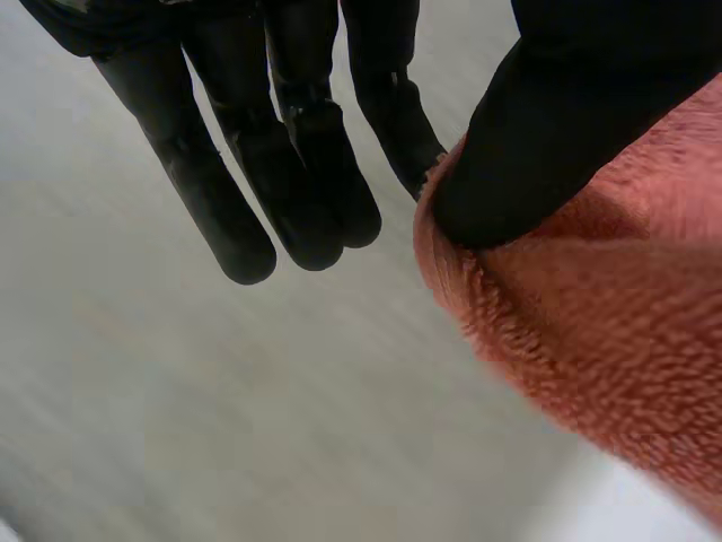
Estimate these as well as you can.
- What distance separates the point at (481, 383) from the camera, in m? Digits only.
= 0.563
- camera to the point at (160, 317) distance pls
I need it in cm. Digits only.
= 55.6
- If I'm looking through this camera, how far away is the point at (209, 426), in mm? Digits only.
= 536
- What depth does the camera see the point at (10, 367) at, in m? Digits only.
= 0.535
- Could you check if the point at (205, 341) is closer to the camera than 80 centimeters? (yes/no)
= yes
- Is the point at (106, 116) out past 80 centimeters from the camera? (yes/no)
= no
